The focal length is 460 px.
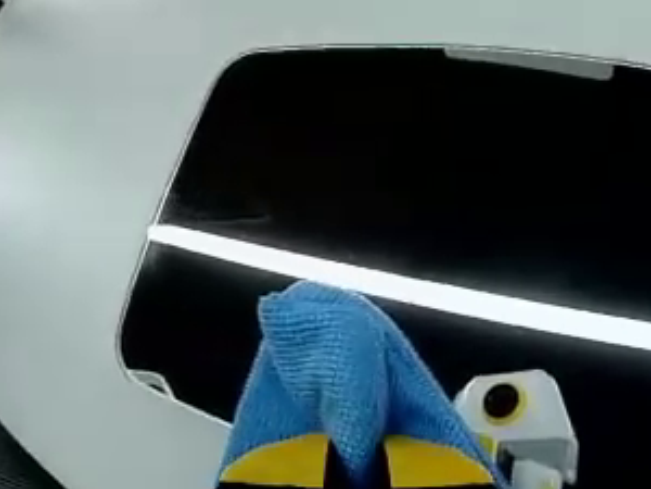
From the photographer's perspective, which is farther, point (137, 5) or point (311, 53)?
point (137, 5)

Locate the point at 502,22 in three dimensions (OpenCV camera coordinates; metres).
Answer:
(0.077, -0.096, 0.172)

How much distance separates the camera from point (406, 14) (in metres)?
0.193

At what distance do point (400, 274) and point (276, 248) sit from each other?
4.8 centimetres

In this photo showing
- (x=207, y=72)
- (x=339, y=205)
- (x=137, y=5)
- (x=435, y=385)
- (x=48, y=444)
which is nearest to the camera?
(x=435, y=385)

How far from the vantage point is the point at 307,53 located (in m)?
0.201

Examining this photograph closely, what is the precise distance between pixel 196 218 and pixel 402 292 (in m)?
0.094

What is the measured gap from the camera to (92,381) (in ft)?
0.612

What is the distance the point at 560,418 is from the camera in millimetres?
111

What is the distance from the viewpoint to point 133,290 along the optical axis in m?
0.190

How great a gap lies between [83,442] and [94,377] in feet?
0.107

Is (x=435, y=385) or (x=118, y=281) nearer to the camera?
(x=435, y=385)

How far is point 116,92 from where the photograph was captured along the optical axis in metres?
0.260

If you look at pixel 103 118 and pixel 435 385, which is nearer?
pixel 435 385

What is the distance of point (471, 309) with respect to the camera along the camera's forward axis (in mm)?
135

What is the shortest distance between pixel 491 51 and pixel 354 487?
16.4 centimetres

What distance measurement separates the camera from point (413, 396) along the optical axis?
0.103 meters

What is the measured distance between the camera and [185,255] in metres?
0.183

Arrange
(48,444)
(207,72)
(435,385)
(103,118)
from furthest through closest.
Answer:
(103,118), (207,72), (48,444), (435,385)

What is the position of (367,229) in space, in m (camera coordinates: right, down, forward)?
(0.015, -0.005, 0.157)

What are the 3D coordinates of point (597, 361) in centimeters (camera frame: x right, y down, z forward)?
(8.0, 3.5, 11.4)

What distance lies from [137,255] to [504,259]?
0.157 meters

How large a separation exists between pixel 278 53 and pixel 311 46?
1.7 cm
